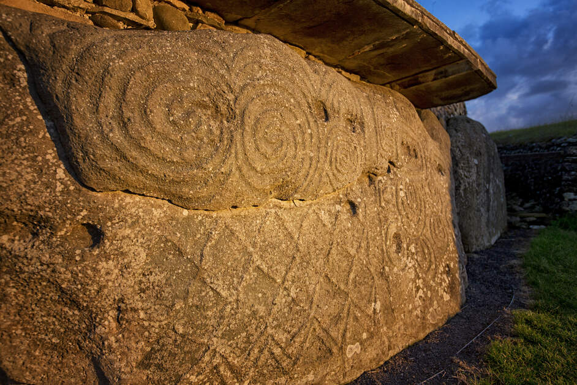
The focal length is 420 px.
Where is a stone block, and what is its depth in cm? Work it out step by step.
Position in the image: (476, 184)
Edge pixels: (465, 116), (485, 247)
Size in the image = sqrt((485 - 465)**2 + (247 - 116)**2) = 133 px
True size ~ 125.0 cm
Depth = focal length * true size / size in the image = 420 * 125.0 / 133 = 394.7 cm
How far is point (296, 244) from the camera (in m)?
1.86
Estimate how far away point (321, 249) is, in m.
1.95
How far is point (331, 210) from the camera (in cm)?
202.4
